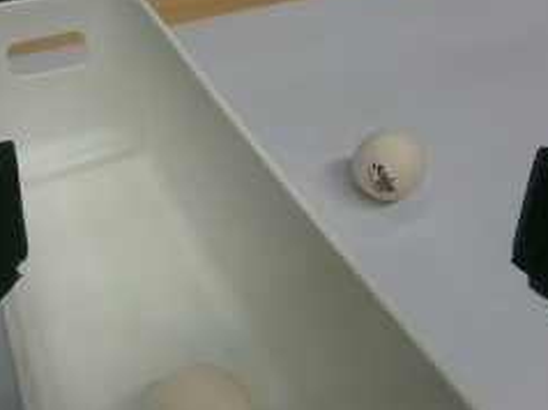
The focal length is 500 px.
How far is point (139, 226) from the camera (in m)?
0.267
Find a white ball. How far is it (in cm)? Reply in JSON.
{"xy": [201, 392], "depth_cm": 17.8}
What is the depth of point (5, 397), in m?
0.201
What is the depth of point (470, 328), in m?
0.238
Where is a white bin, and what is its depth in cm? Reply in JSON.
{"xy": [187, 270], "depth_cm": 24.9}
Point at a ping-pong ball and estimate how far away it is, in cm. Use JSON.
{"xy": [390, 157], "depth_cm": 27.0}
